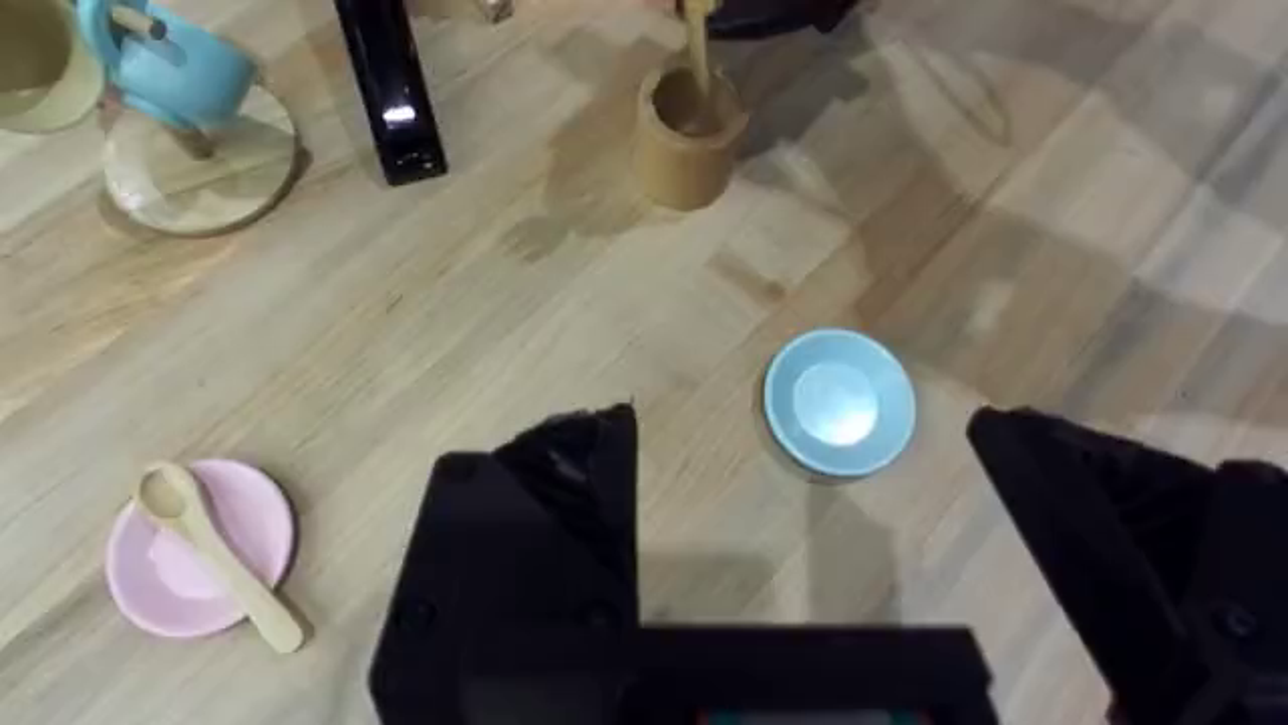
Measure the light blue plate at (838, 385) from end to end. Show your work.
Actual size ≈ 7.8 cm
Edge pixels: (784, 348), (894, 458)
Size in pixels = √((894 − 784)² + (458 − 348)²) = 156 px
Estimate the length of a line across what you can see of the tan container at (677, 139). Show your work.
Actual size ≈ 5.3 cm
Edge pixels: (636, 128), (736, 150)
Size in pixels = √((736 − 636)² + (150 − 128)²) = 102 px
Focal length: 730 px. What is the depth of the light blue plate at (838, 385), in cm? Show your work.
Distance = focal length × actual size ÷ size in pixels = 730 × 7.8 ÷ 156 = 36.5 cm
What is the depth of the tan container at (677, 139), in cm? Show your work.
Distance = focal length × actual size ÷ size in pixels = 730 × 5.3 ÷ 102 = 37.9 cm
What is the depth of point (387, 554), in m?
0.346
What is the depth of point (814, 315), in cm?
40.6
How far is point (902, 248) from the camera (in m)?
0.425
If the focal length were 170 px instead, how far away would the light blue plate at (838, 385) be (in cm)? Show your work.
Distance = focal length × actual size ÷ size in pixels = 170 × 7.8 ÷ 156 = 8.5 cm
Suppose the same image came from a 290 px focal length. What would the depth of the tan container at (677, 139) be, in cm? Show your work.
Distance = focal length × actual size ÷ size in pixels = 290 × 5.3 ÷ 102 = 15.1 cm
